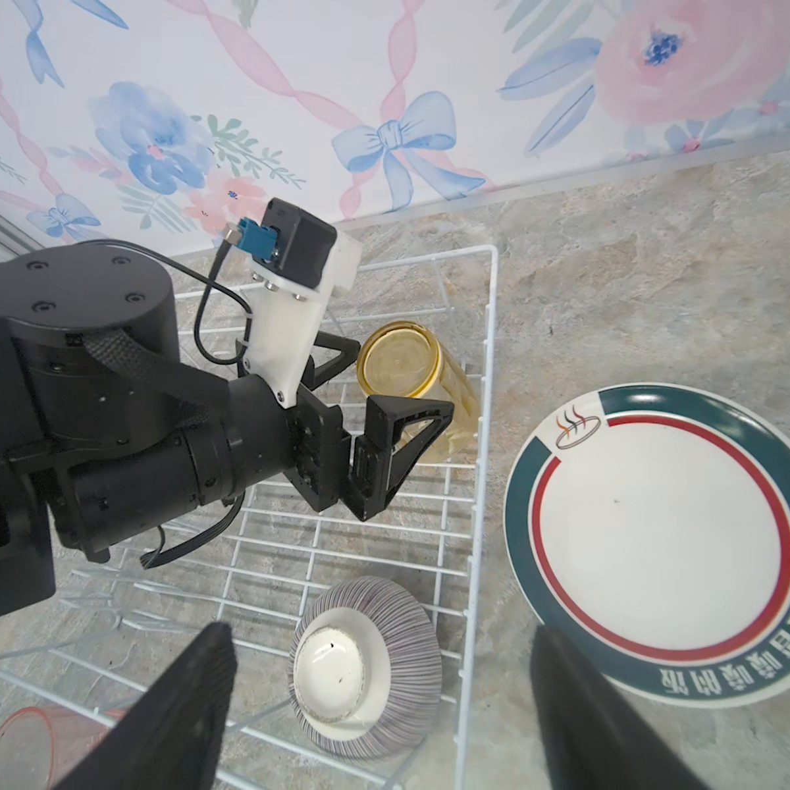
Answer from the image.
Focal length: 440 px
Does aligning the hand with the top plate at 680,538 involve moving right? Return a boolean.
True
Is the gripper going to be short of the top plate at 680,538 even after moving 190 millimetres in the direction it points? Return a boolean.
False
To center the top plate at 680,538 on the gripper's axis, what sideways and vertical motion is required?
191 millimetres to the right / 114 millimetres down
